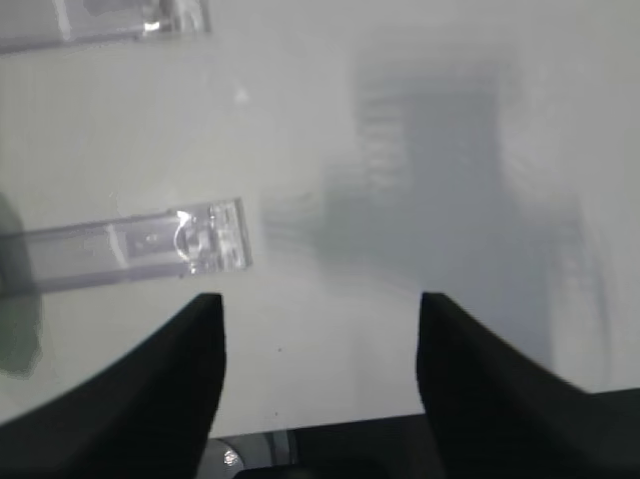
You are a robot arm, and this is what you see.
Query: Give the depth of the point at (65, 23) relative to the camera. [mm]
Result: 238 mm.
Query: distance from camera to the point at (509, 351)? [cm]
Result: 9.1 cm.
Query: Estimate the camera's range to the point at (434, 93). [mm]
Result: 251 mm.
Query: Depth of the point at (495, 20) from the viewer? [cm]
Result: 24.5 cm.
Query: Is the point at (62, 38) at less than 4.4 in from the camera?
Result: Nope.
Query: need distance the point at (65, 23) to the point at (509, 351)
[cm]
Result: 25.1 cm.
